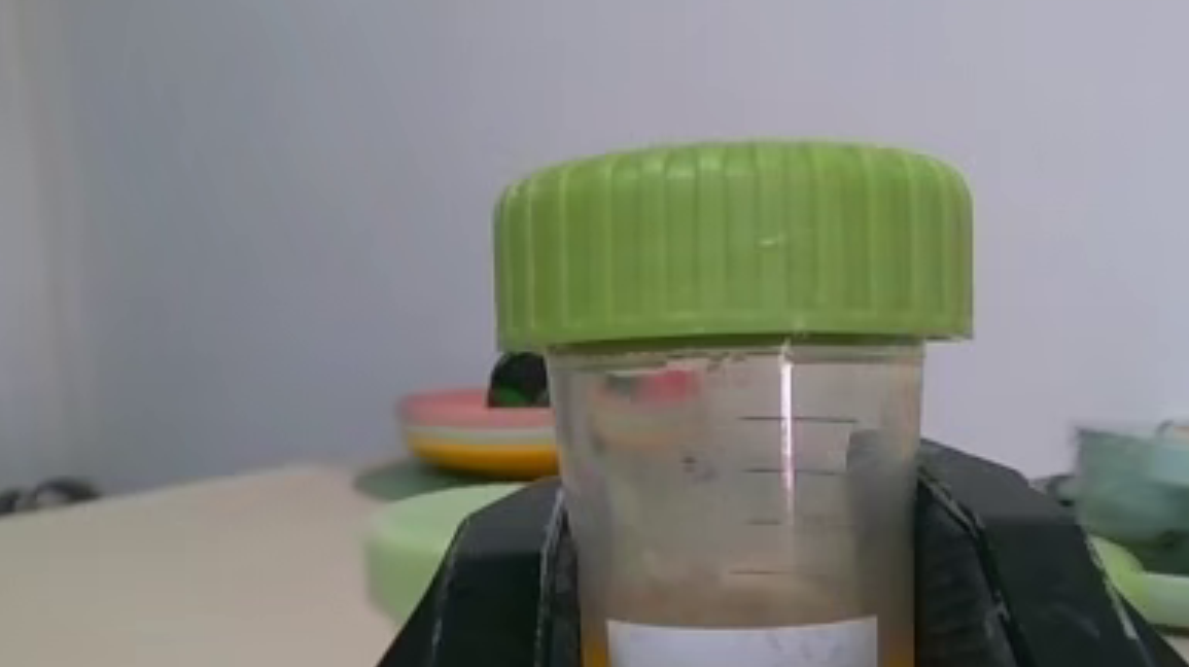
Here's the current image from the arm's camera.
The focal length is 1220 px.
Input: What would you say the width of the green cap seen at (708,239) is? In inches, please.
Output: About 0.5 inches, judging by the image.
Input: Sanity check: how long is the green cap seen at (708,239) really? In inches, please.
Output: Around 1.3 inches, longest side.
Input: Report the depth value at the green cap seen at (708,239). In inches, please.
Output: About 2.8 inches from the camera.
